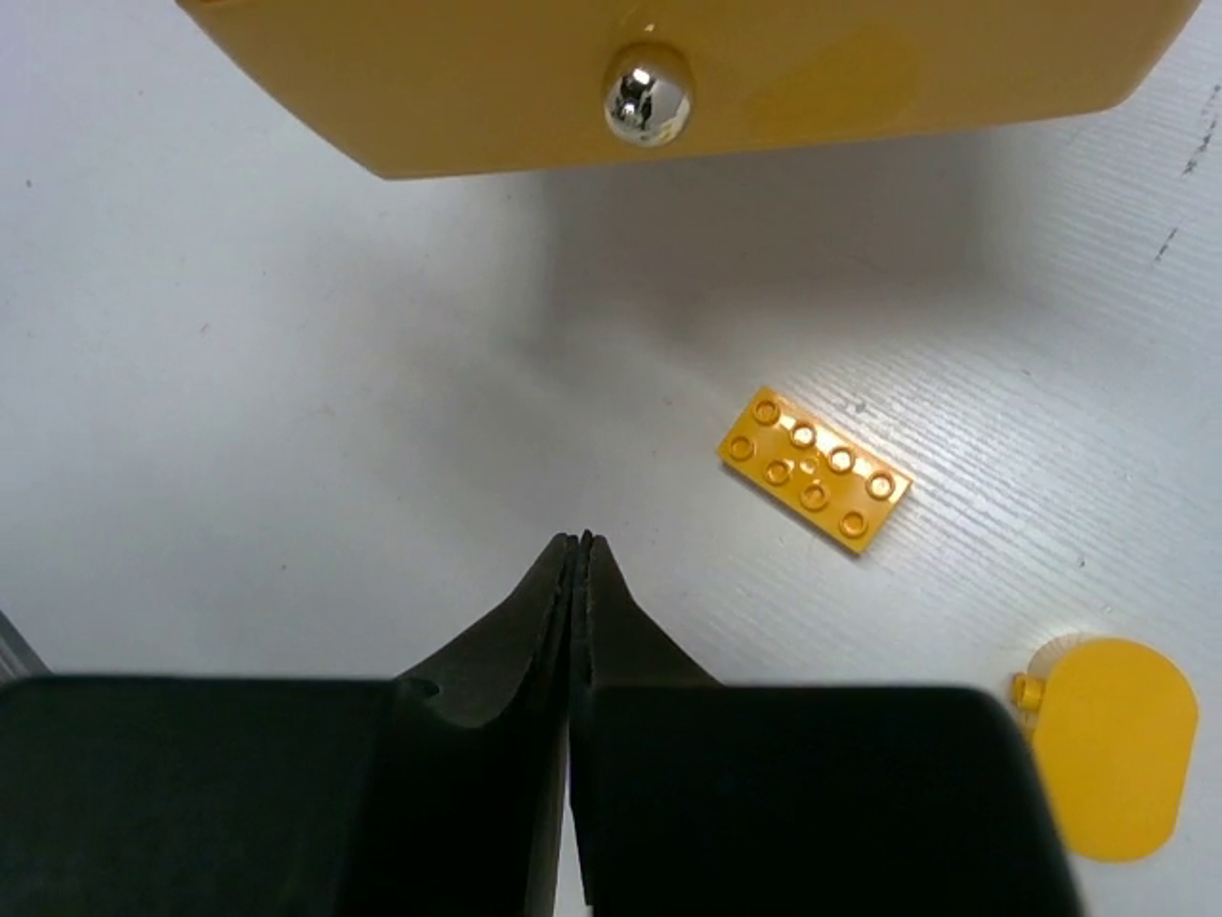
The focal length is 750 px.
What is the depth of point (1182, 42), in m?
0.26
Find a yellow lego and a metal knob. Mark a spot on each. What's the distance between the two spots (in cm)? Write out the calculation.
Yellow lego: at (833, 482), depth: about 26.1 cm
Metal knob: at (646, 104), depth: about 17.2 cm
Offset in the image plane: about 11.3 cm
Depth offset = 26.1 - 17.2 = 8.9 cm
Distance = sqrt(offset in the image plane^2 + depth offset^2) = sqrt(11.3^2 + 8.9^2) = 14.4 cm
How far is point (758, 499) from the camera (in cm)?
28.9
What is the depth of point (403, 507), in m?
0.34
